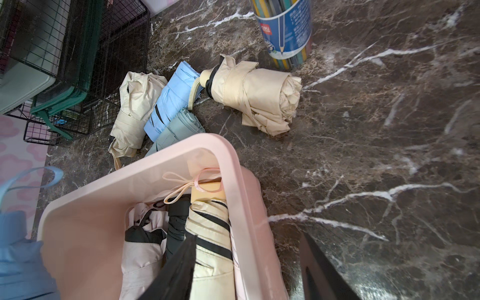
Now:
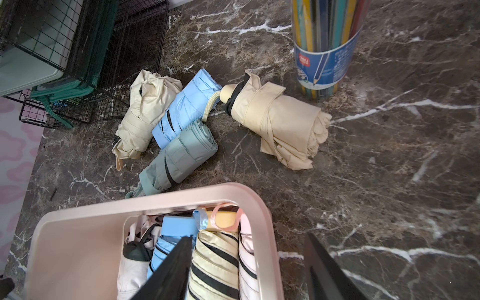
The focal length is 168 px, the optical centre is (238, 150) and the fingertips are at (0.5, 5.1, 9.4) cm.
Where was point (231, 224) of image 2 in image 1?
[217, 188]
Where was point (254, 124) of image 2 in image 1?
[233, 99]
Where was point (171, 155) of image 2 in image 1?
[161, 144]
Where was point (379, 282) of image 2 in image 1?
[365, 225]
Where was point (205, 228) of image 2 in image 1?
[196, 198]
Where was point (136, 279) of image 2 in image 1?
[137, 259]
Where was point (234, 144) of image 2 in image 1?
[220, 126]
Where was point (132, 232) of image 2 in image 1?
[131, 218]
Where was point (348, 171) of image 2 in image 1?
[325, 128]
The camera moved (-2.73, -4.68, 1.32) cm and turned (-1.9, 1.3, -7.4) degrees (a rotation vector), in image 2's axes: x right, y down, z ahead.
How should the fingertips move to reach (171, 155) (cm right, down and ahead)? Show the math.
In image 1: (161, 144)
Lens distortion: small
With the camera's turn undone = (161, 144) rotated by (1.9, -1.3, 7.4) degrees = (158, 128)
Parallax in y = 128 - 155 = -27 px
Pixels from centre = 128 - 150 = -22 px
Depth = (focal length * move down - pixels from centre * move ahead) / parallax = (168 * (-4.68) - (-22) * 1.32) / (-27) = (-786.24 - (-29.04)) / (-27) = -757.2 / (-27) = 28.0 cm
Right of the camera = (x - centre x) * depth / focal length = (171 - 238) * 28.0 / 168 = -11.2 cm
Down from the camera = (y - centre y) * depth / focal length = (155 - 150) * 28.0 / 168 = 0.8 cm
Offset = (right, down, depth) - fingertips = (-11.2, 0.8, 28.0) - (0.5, 5.1, 9.4) = (-11.7, -4.3, 18.6) cm
Is that point where the fingertips would close? no
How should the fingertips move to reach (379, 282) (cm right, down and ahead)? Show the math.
In image 1: (365, 225)
Lens distortion: small, but non-square pixels can throw off triangulation
Estimated depth ≈ 19.5 cm
Right of the camera ≈ 16.5 cm
Down from the camera ≈ 14.3 cm
Offset = (right, down, depth) - fingertips = (16.5, 14.3, 19.5) - (0.5, 5.1, 9.4) = (16.0, 9.2, 10.1) cm
Is that point where the fingertips would close? no
